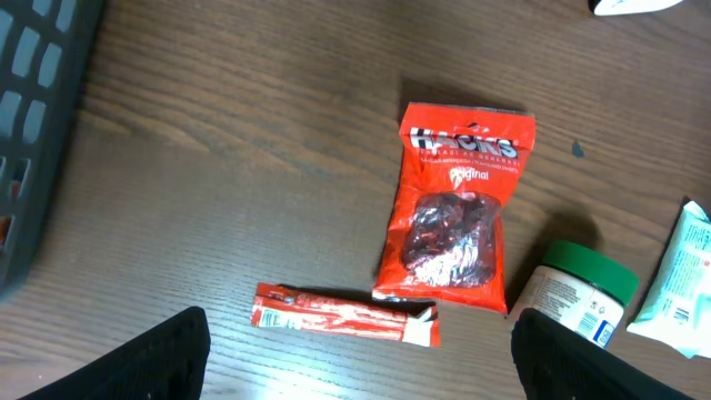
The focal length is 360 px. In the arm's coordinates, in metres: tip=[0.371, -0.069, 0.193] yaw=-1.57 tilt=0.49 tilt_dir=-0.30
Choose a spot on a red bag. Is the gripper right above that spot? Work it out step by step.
Red bag: pixel (468, 143)
Where the gripper would land: (318, 243)
Offset right in the picture ~ 0.112 m
Offset up in the picture ~ 0.080 m
Picture right, in the arm's axes = (cos(yaw), sin(yaw)) = (cos(-1.57), sin(-1.57)) = (0.001, -1.000)
Picture up, in the arm's axes = (-sin(yaw), cos(yaw)) = (1.000, 0.001)
Move = offset right * picture right + offset up * picture up = 0.112 * (0.001, -1.000) + 0.080 * (1.000, 0.001) = (0.080, -0.112) m
Goal = tip + move = (0.371, -0.069) + (0.080, -0.112) = (0.451, -0.181) m
Length of the move = sqrt(0.080**2 + (-0.112)**2) = 0.138 m
Lined up (within 0.02 m)? 0.138 >= 0.02, so no
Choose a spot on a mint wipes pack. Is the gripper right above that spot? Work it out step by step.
Mint wipes pack: pixel (672, 321)
Where the gripper would land: (318, 243)
Offset right in the picture ~ 0.320 m
Offset up in the picture ~ -0.071 m
Picture right, in the arm's axes = (cos(yaw), sin(yaw)) = (cos(-1.57), sin(-1.57)) = (0.001, -1.000)
Picture up, in the arm's axes = (-sin(yaw), cos(yaw)) = (1.000, 0.001)
Move = offset right * picture right + offset up * picture up = 0.320 * (0.001, -1.000) + (-0.071) * (1.000, 0.001) = (-0.071, -0.320) m
Goal = tip + move = (0.371, -0.069) + (-0.071, -0.320) = (0.300, -0.389) m
Length of the move = sqrt((-0.071)**2 + (-0.320)**2) = 0.328 m
Lined up (within 0.02 m)? 0.328 >= 0.02, so no
